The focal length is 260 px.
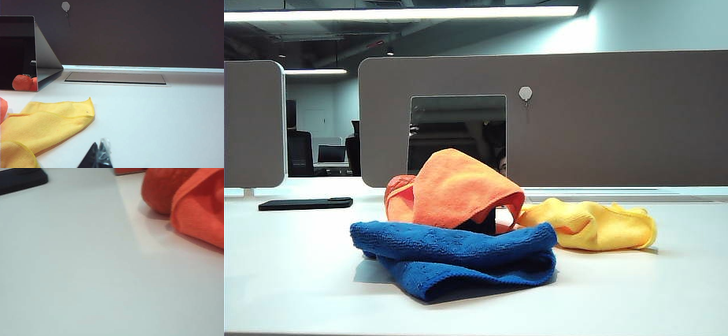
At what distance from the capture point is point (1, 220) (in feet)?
1.227

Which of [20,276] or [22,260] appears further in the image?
[22,260]

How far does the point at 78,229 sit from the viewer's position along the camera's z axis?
13.64 inches

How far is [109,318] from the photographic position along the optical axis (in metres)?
0.231

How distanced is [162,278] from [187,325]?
0.193ft

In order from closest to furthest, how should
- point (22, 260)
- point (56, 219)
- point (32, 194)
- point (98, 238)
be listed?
1. point (22, 260)
2. point (98, 238)
3. point (56, 219)
4. point (32, 194)

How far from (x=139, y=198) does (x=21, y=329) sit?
26.7 centimetres

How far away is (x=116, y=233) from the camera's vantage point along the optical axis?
1.104 feet

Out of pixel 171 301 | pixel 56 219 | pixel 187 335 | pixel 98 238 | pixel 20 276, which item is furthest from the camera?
pixel 56 219

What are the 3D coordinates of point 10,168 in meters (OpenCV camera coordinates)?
(-0.204, -0.167, 0.530)

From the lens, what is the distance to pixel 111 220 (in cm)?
36.4

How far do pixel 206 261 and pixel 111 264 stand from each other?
0.331 ft

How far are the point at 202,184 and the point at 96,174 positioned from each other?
22.8 cm

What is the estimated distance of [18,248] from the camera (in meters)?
0.319

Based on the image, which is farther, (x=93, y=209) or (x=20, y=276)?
(x=93, y=209)

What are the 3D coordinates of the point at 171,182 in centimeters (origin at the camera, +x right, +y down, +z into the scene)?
(6.9, -8.1, 32.5)

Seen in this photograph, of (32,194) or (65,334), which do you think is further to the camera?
(32,194)

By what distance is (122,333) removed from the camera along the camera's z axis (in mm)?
219

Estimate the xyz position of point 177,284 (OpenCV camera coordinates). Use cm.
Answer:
(6.5, 3.2, 26.3)

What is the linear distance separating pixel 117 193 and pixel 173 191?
4.67 inches

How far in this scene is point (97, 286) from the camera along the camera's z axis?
0.863ft

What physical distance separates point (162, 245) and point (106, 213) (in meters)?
0.101

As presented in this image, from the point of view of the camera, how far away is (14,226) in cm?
35.7
